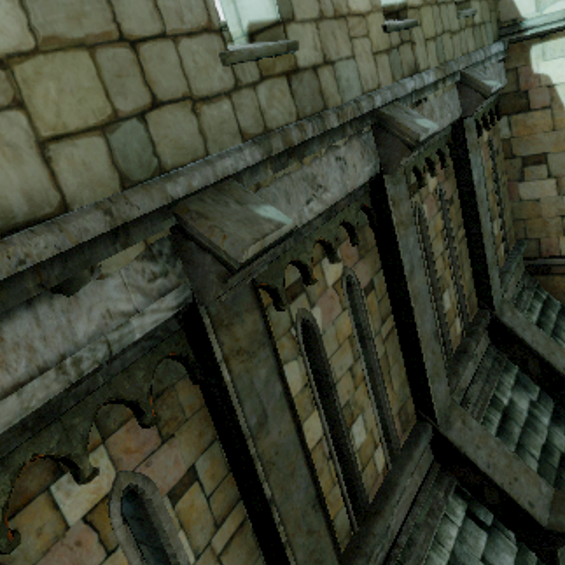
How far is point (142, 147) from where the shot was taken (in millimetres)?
3447

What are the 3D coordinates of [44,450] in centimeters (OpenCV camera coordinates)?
(-127, 90, 308)

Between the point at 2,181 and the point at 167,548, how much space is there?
2.60 meters

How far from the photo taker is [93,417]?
3.33 metres

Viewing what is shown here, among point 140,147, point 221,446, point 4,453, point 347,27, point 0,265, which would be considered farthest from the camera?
point 347,27

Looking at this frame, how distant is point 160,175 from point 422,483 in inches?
231

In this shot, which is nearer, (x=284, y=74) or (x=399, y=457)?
(x=284, y=74)

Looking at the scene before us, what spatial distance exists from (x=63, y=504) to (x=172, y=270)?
1.48 meters

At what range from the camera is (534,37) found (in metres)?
10.5

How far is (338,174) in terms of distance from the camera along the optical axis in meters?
5.35

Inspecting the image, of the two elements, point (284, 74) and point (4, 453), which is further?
point (284, 74)

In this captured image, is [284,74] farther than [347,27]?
No

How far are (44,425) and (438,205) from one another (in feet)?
21.4

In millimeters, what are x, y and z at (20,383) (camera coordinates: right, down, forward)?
(-1265, 490, 2784)

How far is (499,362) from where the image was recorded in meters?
9.71

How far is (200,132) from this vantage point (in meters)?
3.87

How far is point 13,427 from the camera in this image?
283 centimetres

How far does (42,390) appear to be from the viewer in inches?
113

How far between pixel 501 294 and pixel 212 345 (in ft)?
24.7

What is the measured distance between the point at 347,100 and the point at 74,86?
3146 mm

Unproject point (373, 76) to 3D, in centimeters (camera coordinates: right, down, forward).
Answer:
(101, -226, 606)

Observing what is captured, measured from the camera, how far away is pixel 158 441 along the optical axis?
381cm

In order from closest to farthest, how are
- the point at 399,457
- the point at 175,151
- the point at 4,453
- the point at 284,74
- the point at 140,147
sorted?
the point at 4,453, the point at 140,147, the point at 175,151, the point at 284,74, the point at 399,457
